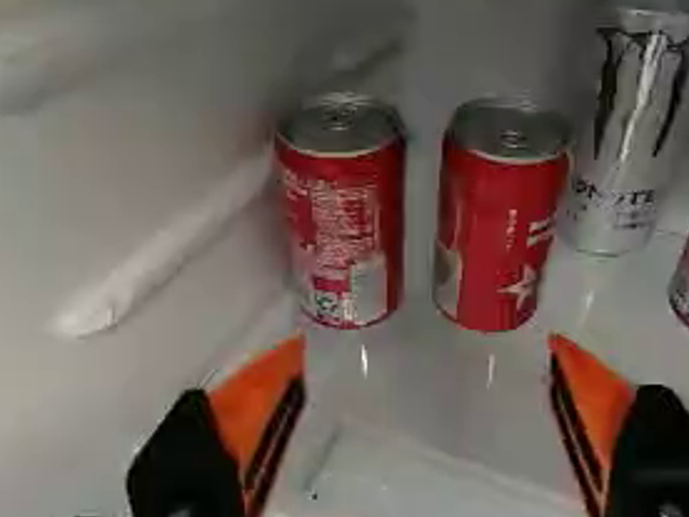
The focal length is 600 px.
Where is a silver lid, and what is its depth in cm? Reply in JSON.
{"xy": [510, 131], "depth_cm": 25.4}
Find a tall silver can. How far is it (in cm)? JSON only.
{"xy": [655, 31], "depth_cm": 26.7}
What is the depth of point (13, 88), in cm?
15.9
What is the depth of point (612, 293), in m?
0.42
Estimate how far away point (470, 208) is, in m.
0.26
